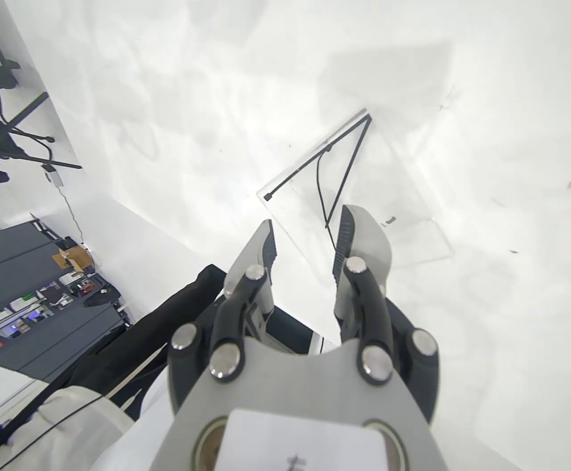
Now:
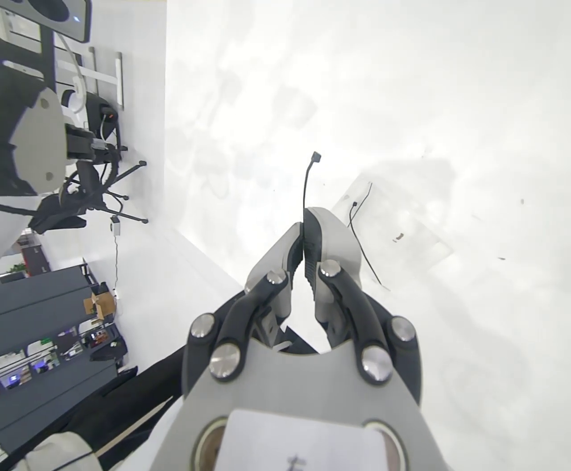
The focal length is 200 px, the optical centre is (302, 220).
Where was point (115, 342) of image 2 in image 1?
[105, 289]
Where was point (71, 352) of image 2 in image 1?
[62, 302]
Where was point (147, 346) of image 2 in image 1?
[139, 289]
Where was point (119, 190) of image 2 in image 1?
[36, 129]
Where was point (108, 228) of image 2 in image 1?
[45, 179]
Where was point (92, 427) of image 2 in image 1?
[94, 378]
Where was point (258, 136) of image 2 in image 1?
[176, 58]
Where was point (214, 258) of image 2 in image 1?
[168, 231]
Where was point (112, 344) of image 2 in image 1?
[102, 291]
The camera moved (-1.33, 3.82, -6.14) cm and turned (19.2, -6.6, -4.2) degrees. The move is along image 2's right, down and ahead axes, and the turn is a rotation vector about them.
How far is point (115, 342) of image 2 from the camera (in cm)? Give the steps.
Match in image 1: (105, 289)
Lens distortion: small
Without the rotation = (105, 289) rotated by (-19.2, 6.6, 4.2) degrees = (111, 347)
Disparity in y = 347 - 342 = 5 px, too small to triangulate
Depth ≈ 354.7 cm
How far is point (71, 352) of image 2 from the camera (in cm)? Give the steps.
Match in image 1: (62, 302)
Lens distortion: small
Without the rotation = (62, 302) rotated by (-19.2, 6.6, 4.2) degrees = (66, 357)
Disparity in x = 66 - 71 = -5 px, too small to triangulate
Depth ≈ 325.9 cm
